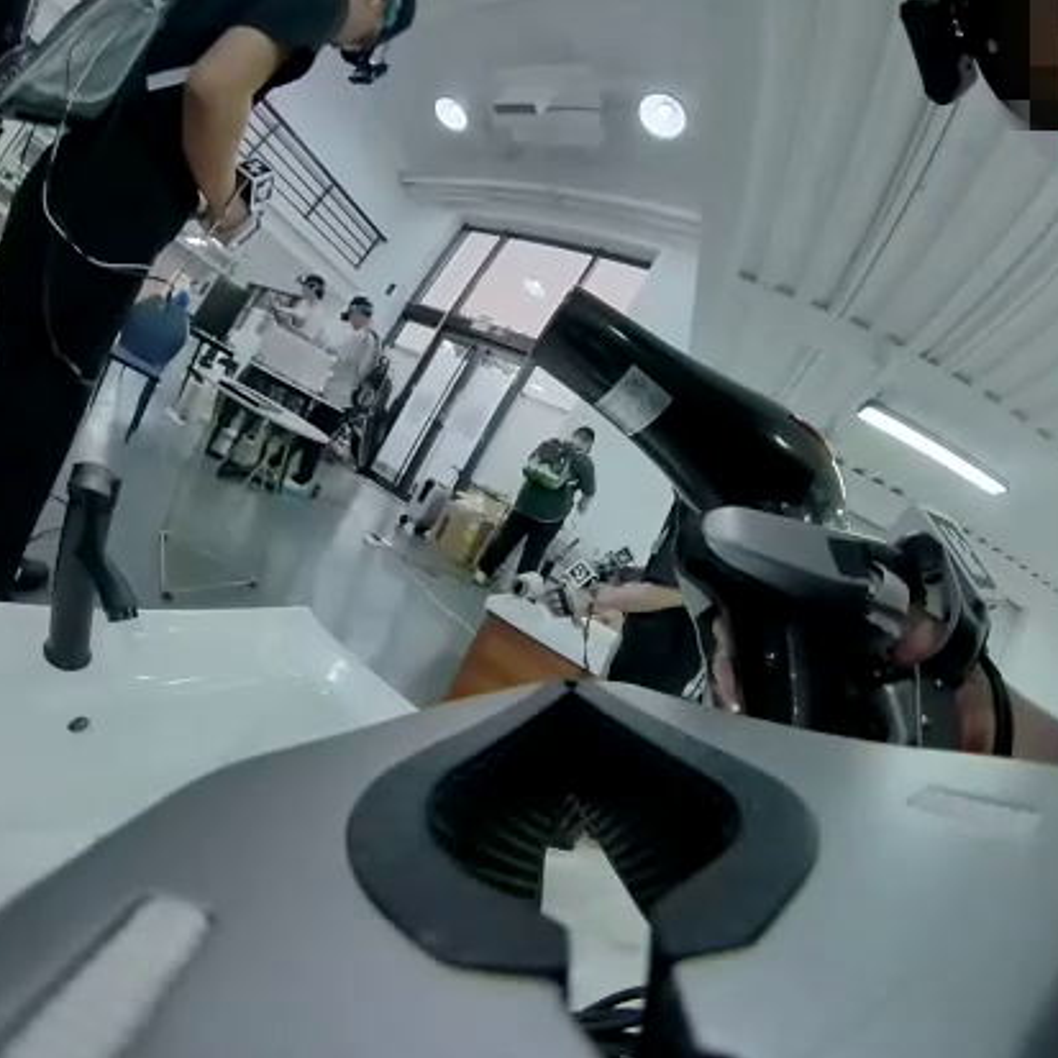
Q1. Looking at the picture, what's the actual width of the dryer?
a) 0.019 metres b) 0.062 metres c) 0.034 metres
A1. b)

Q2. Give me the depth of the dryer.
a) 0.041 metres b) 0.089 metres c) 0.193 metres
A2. c)

